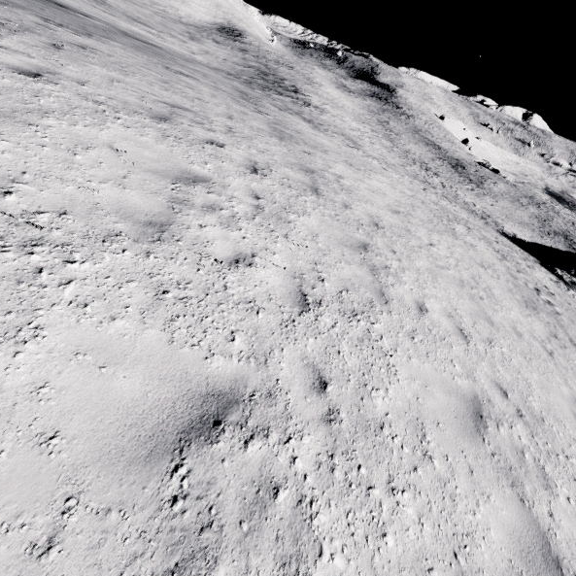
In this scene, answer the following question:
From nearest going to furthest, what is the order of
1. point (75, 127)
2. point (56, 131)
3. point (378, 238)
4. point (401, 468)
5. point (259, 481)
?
1. point (259, 481)
2. point (401, 468)
3. point (56, 131)
4. point (75, 127)
5. point (378, 238)

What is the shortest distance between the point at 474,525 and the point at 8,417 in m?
4.26

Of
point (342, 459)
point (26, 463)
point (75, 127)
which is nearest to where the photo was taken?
point (26, 463)

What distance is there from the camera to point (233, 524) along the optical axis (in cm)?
219

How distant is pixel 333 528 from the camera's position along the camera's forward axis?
2.51 metres

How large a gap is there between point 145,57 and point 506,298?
15.5 meters

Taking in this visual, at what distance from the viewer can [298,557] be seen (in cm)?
225

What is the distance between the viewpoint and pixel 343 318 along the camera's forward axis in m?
4.81

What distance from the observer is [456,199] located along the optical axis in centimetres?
3706

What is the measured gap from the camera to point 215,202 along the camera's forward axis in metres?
5.22

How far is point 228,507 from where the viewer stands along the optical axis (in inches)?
88.3

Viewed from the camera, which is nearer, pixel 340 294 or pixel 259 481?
pixel 259 481

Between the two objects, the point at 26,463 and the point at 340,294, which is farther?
the point at 340,294

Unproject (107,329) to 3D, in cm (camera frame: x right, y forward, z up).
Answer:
(-159, 269, -37)

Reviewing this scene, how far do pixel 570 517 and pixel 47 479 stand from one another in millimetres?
5886

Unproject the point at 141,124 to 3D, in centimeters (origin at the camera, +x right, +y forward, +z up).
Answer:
(-275, 575, 306)

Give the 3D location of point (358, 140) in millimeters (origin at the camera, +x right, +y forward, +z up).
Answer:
(7628, 33691, 15945)

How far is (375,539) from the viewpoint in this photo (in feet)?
8.62

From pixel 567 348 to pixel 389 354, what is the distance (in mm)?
9212

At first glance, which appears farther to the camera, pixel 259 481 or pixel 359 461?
pixel 359 461

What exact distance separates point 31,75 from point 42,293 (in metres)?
4.87

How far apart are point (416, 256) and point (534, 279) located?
43.0ft

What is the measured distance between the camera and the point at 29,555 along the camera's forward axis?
1.62 m
